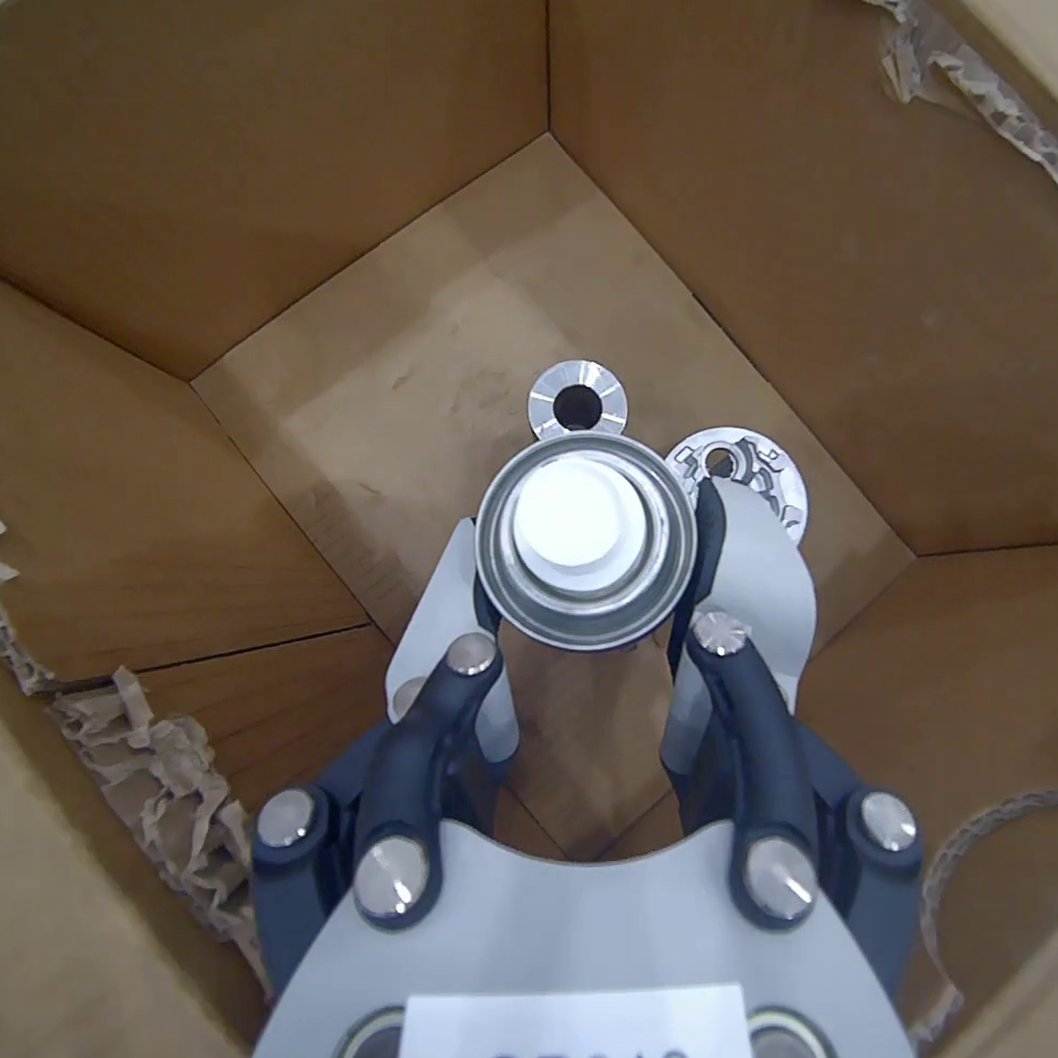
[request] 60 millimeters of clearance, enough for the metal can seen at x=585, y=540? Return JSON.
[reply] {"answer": true}
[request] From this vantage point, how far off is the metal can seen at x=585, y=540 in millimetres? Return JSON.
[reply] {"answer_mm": 91}
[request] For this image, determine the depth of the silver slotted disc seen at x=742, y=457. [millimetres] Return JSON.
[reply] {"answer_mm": 237}
